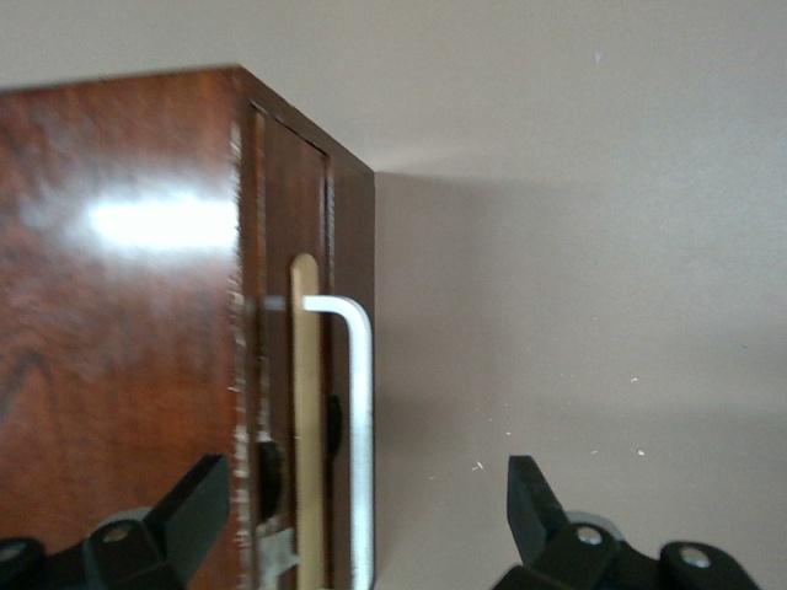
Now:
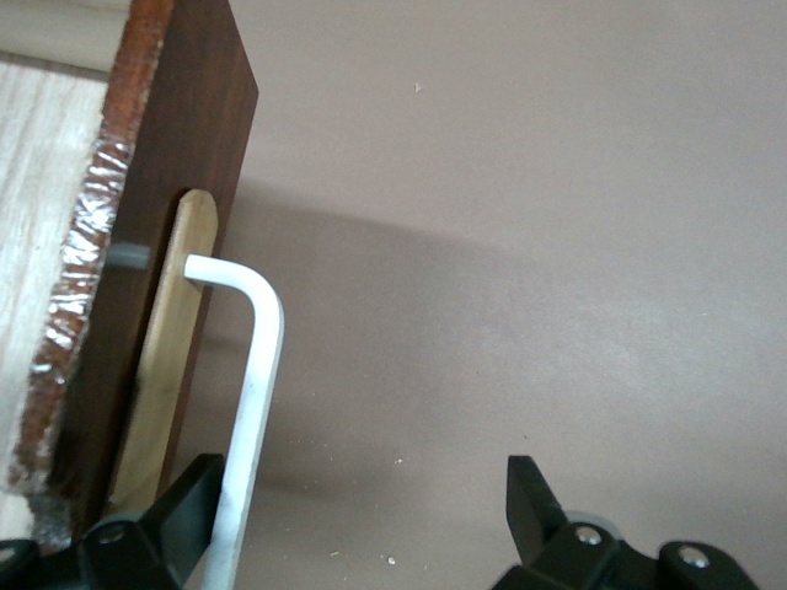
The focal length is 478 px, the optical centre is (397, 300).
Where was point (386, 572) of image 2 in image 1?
[637, 460]
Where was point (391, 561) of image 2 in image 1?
[640, 452]
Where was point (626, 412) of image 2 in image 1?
out of view
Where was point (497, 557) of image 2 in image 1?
[730, 442]
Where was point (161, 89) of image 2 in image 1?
moved
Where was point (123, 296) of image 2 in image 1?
moved
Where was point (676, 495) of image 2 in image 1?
out of view
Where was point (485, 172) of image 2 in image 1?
[675, 122]
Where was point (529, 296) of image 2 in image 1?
[733, 227]
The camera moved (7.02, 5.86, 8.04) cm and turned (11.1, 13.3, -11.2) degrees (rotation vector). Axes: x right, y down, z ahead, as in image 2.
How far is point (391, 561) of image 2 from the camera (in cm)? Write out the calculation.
Same point in image 1: (640, 452)
Lens distortion: small
With the camera's turn undone = (640, 452) rotated by (-11.1, -13.3, 11.2) degrees = (486, 580)
Parallax in x = 486 - 391 = 95 px
Pixels from centre = 486 - 397 = 89 px
Depth = (focal length * move right - pixels from centre * move ahead) / parallax = (478 * 7.02 - 89 * 8.04) / 95 = (3355.56 - 715.56) / 95 = 2640 / 95 = 27.8 cm
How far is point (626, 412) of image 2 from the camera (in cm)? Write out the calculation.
Same point in image 1: out of view, so can't triangulate
Depth ~ 28.5 cm
